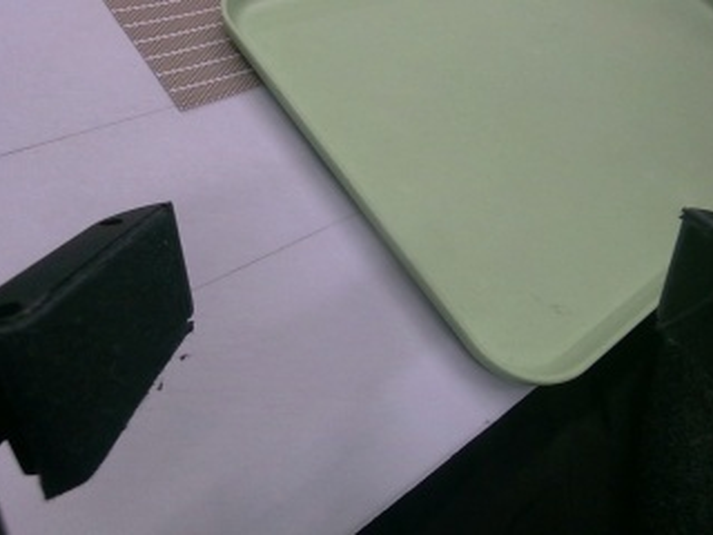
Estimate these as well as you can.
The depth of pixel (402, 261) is 21 cm.
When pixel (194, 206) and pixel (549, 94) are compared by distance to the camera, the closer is pixel (194, 206).
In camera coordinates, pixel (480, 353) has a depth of 19 cm.
